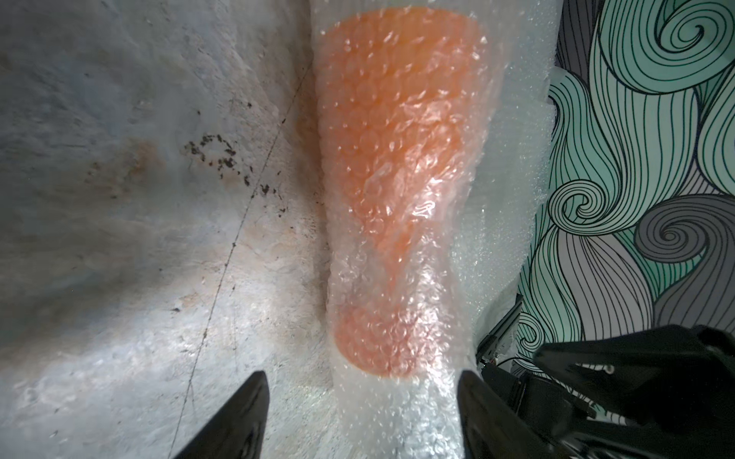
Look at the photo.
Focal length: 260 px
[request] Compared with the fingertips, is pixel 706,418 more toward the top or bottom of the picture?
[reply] Pixel 706,418 is closer to the bottom edge than the fingertips.
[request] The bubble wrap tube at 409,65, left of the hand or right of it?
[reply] The bubble wrap tube at 409,65 lies to the gripper's right.
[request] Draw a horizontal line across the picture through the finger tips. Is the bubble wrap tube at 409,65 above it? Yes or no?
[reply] Yes.
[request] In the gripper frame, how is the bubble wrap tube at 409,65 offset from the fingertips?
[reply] Measured from the fingertips in gripper coordinates, the bubble wrap tube at 409,65 lies 20 millimetres to the right, 98 millimetres up and 64 millimetres forward.
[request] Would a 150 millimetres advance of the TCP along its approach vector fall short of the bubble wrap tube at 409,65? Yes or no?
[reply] No.
